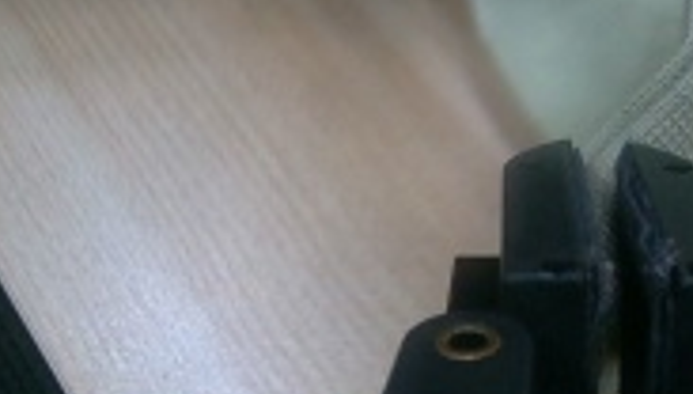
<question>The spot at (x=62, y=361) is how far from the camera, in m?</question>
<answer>0.147</answer>
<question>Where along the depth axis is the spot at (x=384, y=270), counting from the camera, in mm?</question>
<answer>141</answer>
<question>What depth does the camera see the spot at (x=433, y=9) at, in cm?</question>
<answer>15.7</answer>
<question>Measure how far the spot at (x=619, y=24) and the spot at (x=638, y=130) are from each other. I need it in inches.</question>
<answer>1.2</answer>
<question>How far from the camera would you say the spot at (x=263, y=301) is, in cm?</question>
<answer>14.4</answer>
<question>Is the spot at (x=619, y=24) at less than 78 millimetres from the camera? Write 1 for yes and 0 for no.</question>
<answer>0</answer>
